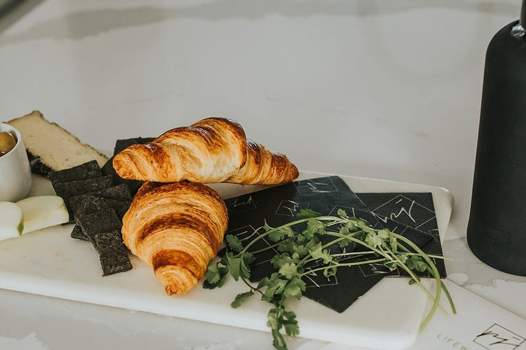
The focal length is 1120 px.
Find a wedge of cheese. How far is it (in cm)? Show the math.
Location: (53, 144)
Edge pixels: (7, 123), (100, 166)
Size in the image = sqrt((100 - 7)**2 + (166 - 123)**2) = 102 px
Actual size ~ 8.0 cm
Depth = focal length * actual size / size in the image = 1120 * 8.0 / 102 = 87.8 cm
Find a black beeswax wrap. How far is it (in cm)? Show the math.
Location: (322, 202)
Edge pixels: (229, 199), (389, 271)
Size in the image = sqrt((389 - 229)**2 + (271 - 199)**2) = 175 px
Actual size ~ 12.6 cm
Depth = focal length * actual size / size in the image = 1120 * 12.6 / 175 = 80.6 cm
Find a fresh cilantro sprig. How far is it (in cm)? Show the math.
Location: (319, 257)
Edge pixels: (208, 270), (438, 257)
Size in the image = sqrt((438 - 208)**2 + (270 - 257)**2) = 230 px
Actual size ~ 15.3 cm
Depth = focal length * actual size / size in the image = 1120 * 15.3 / 230 = 74.5 cm
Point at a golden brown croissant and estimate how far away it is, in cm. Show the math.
Location: (205, 157)
Edge pixels: (115, 155), (296, 168)
Size in the image = sqrt((296 - 115)**2 + (168 - 155)**2) = 181 px
Actual size ~ 12.3 cm
Depth = focal length * actual size / size in the image = 1120 * 12.3 / 181 = 76.1 cm
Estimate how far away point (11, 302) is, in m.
0.740
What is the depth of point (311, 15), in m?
1.145
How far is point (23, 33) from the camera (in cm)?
112.0
